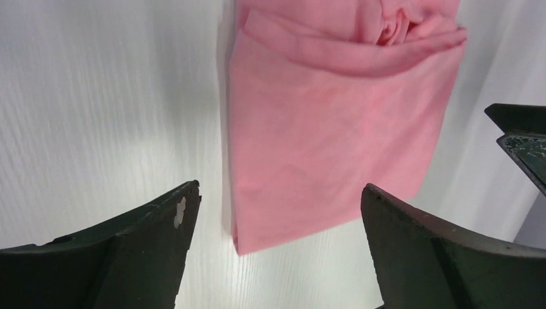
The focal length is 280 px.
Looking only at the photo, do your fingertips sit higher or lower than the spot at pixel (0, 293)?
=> higher
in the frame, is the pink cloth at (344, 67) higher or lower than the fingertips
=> higher
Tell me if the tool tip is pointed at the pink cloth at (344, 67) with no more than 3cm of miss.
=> no
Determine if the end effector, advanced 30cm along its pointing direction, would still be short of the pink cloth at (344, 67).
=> no
